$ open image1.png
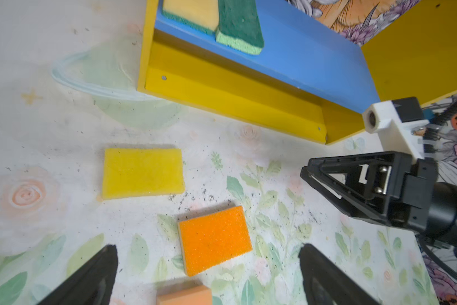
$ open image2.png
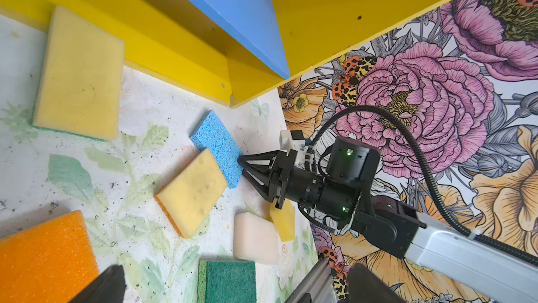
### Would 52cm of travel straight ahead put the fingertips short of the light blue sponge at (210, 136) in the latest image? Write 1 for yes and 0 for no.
0

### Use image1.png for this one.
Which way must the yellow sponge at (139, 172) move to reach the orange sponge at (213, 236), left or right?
Right.

